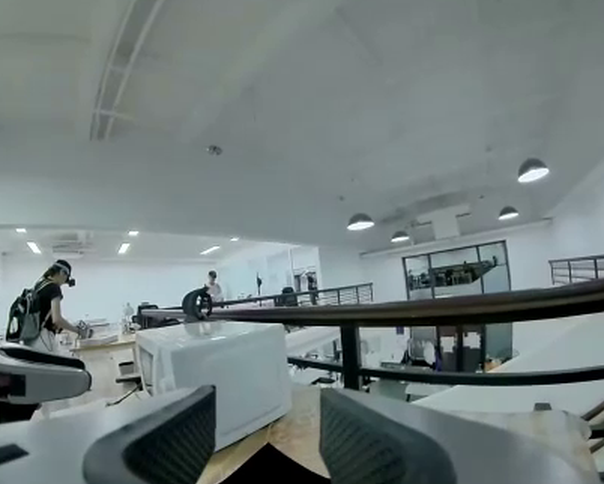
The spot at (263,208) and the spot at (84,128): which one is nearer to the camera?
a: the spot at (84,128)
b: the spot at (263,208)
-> a
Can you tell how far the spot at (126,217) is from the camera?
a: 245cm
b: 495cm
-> a
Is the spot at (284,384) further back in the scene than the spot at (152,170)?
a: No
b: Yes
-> a
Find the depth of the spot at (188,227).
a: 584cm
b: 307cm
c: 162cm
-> b
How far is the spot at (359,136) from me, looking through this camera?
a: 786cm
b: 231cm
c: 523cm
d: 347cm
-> d
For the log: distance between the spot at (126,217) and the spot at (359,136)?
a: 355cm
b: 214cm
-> a
